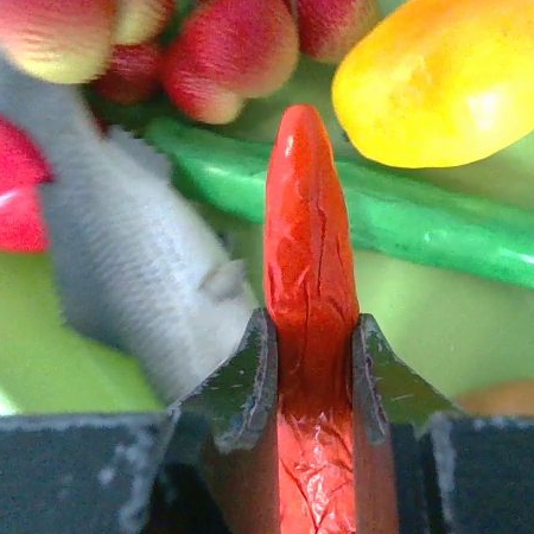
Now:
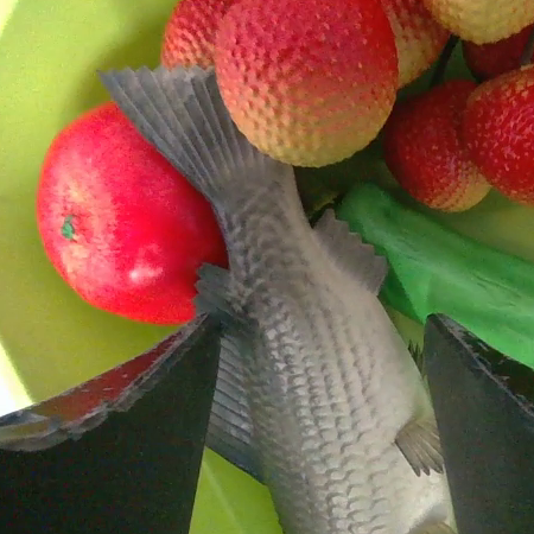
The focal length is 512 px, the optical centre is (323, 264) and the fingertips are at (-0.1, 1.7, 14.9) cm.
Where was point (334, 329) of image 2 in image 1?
[139, 210]
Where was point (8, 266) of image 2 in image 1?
out of view
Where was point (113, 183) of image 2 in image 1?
out of view
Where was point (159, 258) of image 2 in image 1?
[5, 185]
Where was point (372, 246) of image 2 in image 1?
[165, 153]
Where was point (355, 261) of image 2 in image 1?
[145, 159]
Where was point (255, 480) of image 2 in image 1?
[122, 351]
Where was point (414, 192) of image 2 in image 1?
[188, 112]
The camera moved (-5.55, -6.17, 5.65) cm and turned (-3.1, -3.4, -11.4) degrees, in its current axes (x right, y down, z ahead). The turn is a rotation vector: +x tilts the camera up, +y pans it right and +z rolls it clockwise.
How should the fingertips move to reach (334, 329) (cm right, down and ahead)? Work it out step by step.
Same point in image 1: (139, 210)
Lens distortion: small
With the camera's turn undone = (139, 210) rotated by (3.1, 3.4, 11.4) degrees = (188, 151)
Disparity in y = 151 - 329 = -178 px
Pixels from centre = 151 - 264 = -113 px
Depth = (focal length * move down - pixels from centre * move ahead) / disparity = (512 * (-6.17) - (-113) * 5.65) / (-178) = (-3159.04 - (-638.45)) / (-178) = -2520.59 / (-178) = 14.2 cm
Right of the camera = (x - centre x) * depth / focal length = (334 - 323) * 14.2 / 512 = 0.3 cm
Down from the camera = (y - centre y) * depth / focal length = (329 - 264) * 14.2 / 512 = 1.8 cm
From the fingertips = (right, down, depth) - fingertips = (0.3, 1.8, 14.2) - (-0.1, 1.7, 14.9) = (0.4, 0.1, -0.7) cm
Would closing now pinch that exact spot? yes
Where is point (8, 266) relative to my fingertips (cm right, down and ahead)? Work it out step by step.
Same point in image 1: out of view, so can't triangulate
Depth ≈ 16.2 cm
Right of the camera = (x - centre x) * depth / focal length = (8 - 323) * 16.2 / 512 = -10.0 cm
Down from the camera = (y - centre y) * depth / focal length = (266 - 264) * 16.2 / 512 = 0.1 cm
From the fingertips = (right, down, depth) - fingertips = (-10.0, 0.1, 16.2) - (-0.1, 1.7, 14.9) = (-9.9, -1.6, 1.3) cm
Would closing now pinch that exact spot? no
